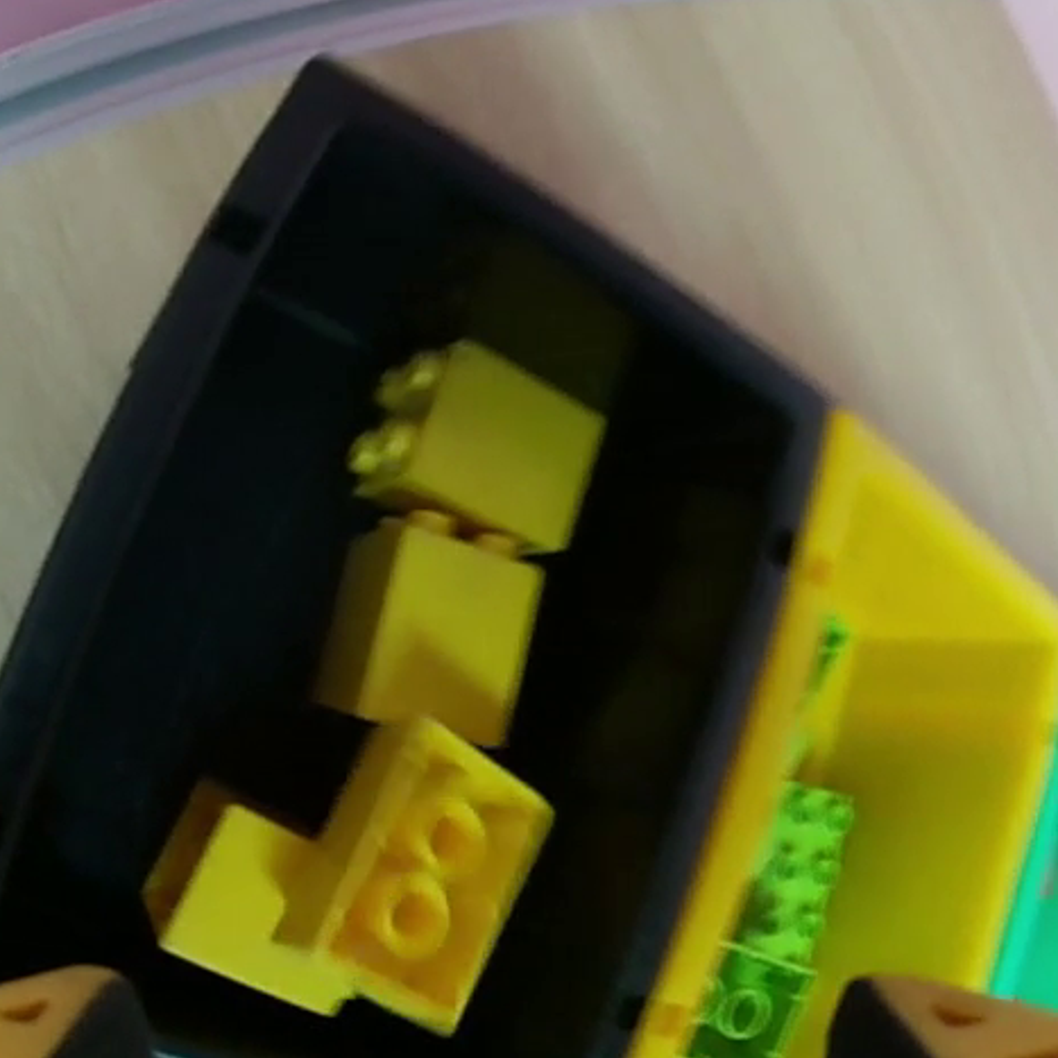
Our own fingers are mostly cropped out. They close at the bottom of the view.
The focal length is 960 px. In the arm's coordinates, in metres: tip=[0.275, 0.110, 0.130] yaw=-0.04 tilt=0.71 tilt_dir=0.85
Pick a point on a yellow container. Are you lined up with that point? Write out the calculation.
Yellow container: at (936, 714)
Spot straight below the gripper: (258, 844)
Error right in the picture ~ 0.194 m
Error up in the picture ~ 0.014 m
Picture right, in the arm's axes = (cos(yaw), sin(yaw)) = (cos(-0.04), sin(-0.04)) = (0.999, -0.040)
Picture up, in the arm's axes = (-sin(yaw), cos(yaw)) = (0.040, 0.999)
Move = error right * picture right + error up * picture up = 0.194 * (0.999, -0.040) + 0.014 * (0.040, 0.999) = (0.194, 0.006) m
New position = tip + move = (0.275, 0.110) + (0.194, 0.006) = (0.469, 0.116) m
Distance to move = sqrt(0.194**2 + 0.006**2) = 0.194 m
Lined up (within 0.02 m)? 0.194 >= 0.02, so no
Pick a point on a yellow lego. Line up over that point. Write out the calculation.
Yellow lego: at (427, 850)
Spot straight below the gripper: (258, 844)
Error right in the picture ~ 0.024 m
Error up in the picture ~ 0.002 m
Picture right, in the arm's axes = (cos(yaw), sin(yaw)) = (cos(-0.04), sin(-0.04)) = (0.999, -0.040)
Picture up, in the arm's axes = (-sin(yaw), cos(yaw)) = (0.040, 0.999)
Move = error right * picture right + error up * picture up = 0.024 * (0.999, -0.040) + 0.002 * (0.040, 0.999) = (0.024, 0.001) m
New position = tip + move = (0.275, 0.110) + (0.024, 0.001) = (0.299, 0.111) m
Distance to move = sqrt(0.024**2 + 0.001**2) = 0.024 m
Lined up already (within 0.02 m)? 0.024 >= 0.02, so no
